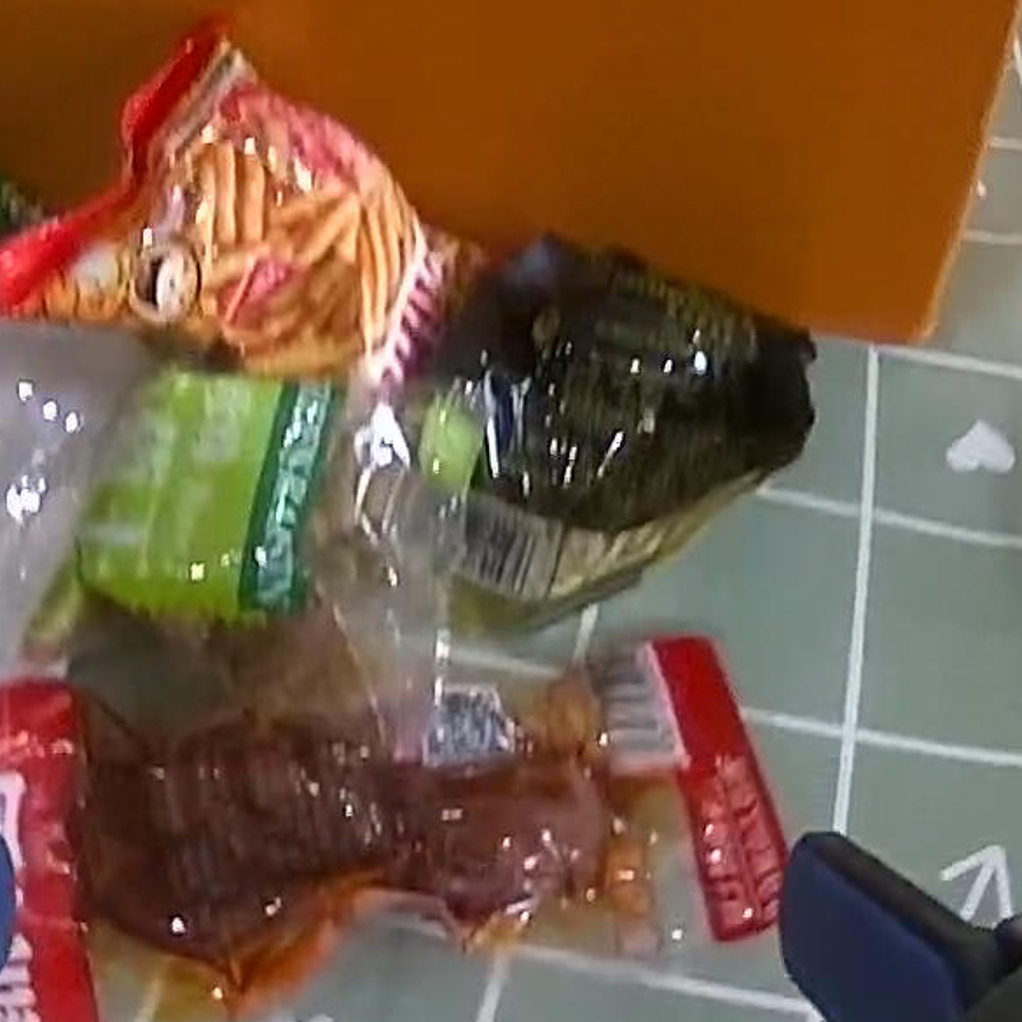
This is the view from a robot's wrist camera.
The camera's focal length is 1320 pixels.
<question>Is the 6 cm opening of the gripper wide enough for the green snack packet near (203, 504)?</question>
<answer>yes</answer>
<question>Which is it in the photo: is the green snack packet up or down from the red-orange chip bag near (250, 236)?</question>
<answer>down</answer>
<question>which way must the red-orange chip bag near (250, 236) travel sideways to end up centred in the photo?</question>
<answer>right</answer>
